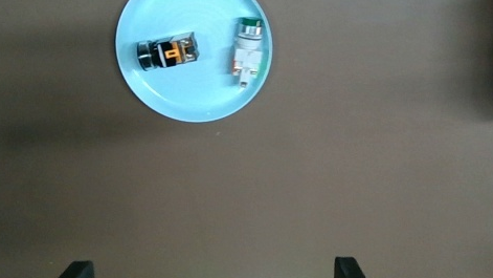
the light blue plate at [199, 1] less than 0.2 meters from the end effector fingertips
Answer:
No.
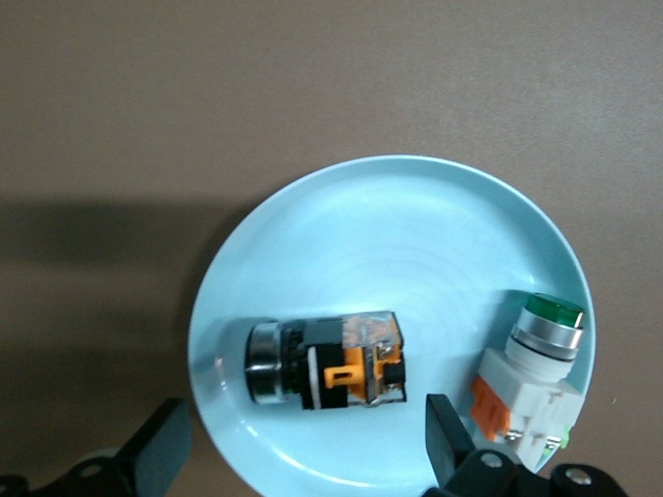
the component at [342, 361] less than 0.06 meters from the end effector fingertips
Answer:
Yes.
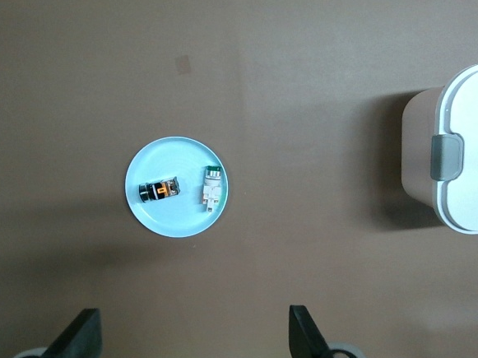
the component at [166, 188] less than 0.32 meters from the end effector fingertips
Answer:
No.
